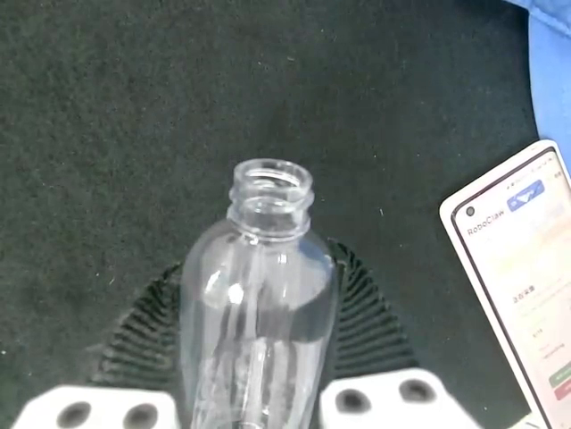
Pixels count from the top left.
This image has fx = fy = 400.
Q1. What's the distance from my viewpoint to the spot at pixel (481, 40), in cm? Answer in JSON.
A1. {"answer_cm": 19.6}

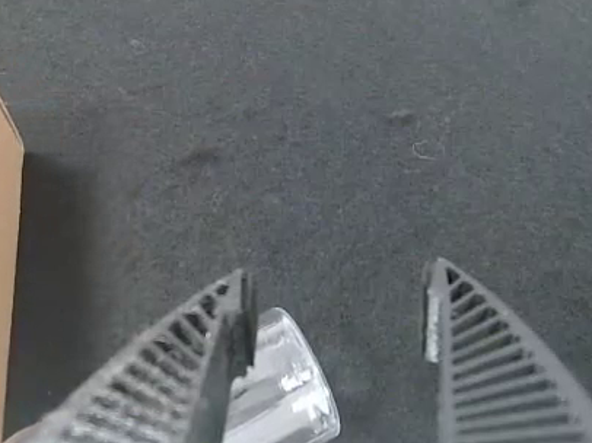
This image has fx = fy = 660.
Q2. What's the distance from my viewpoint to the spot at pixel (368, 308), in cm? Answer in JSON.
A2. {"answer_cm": 26.0}

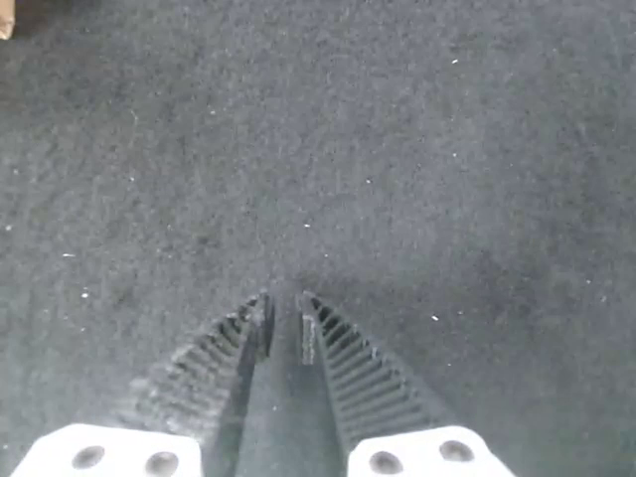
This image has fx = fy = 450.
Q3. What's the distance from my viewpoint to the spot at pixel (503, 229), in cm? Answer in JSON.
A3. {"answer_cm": 13.6}

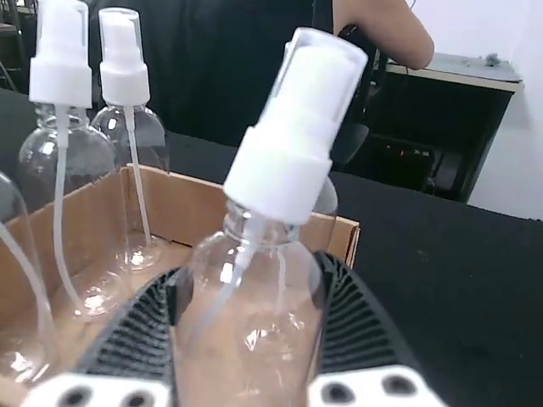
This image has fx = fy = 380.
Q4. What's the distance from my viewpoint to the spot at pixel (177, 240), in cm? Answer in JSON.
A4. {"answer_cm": 25.5}

